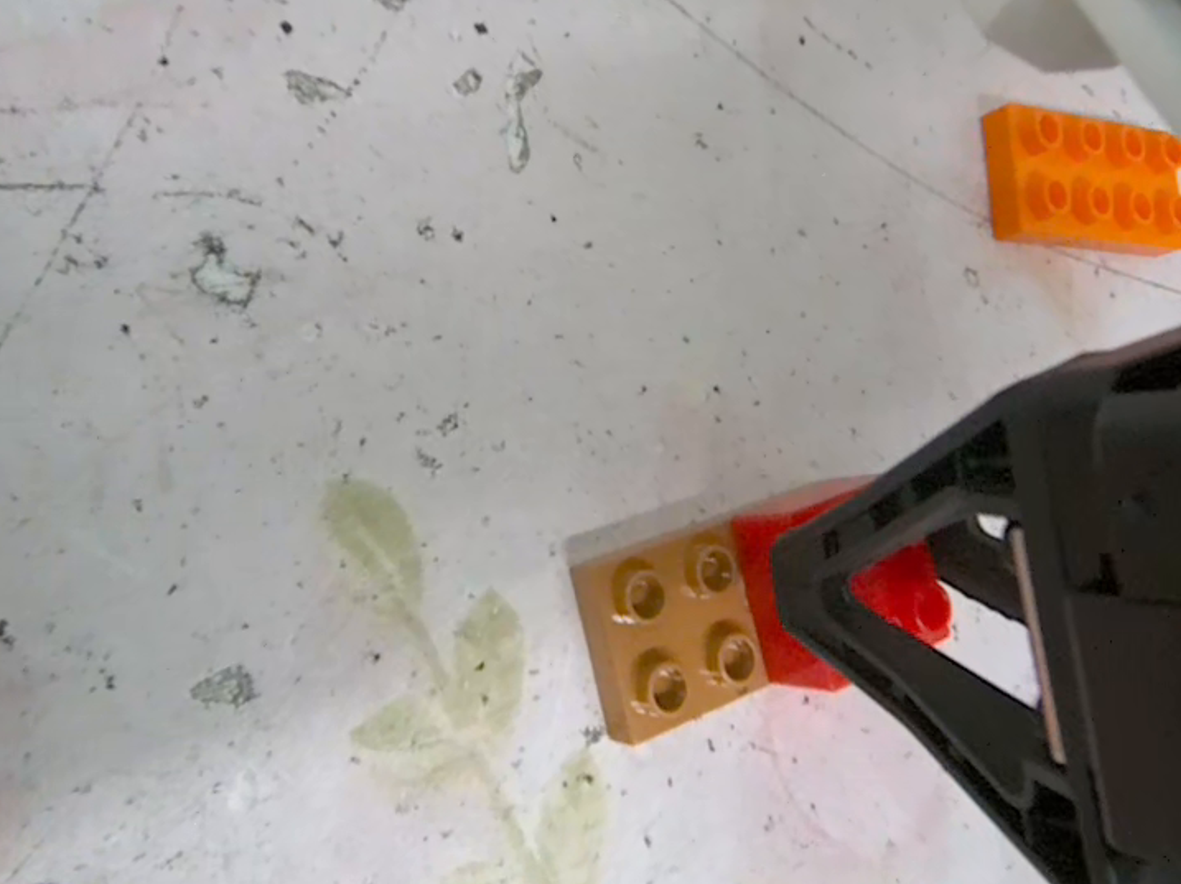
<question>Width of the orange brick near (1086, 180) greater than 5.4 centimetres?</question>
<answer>no</answer>
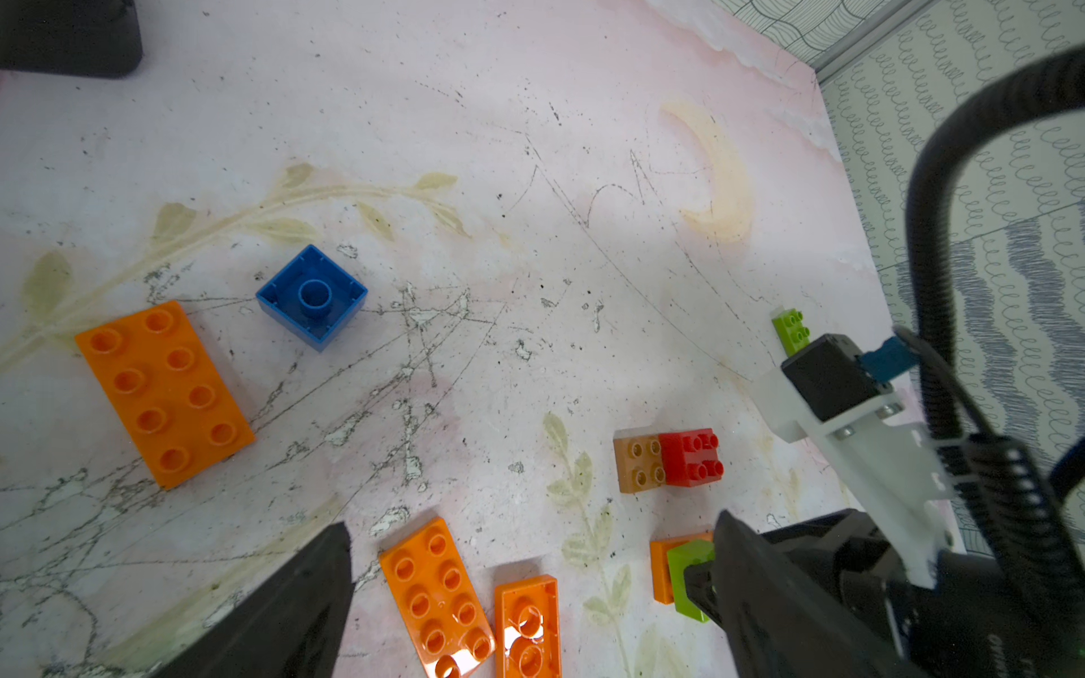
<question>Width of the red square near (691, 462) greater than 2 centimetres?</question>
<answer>yes</answer>
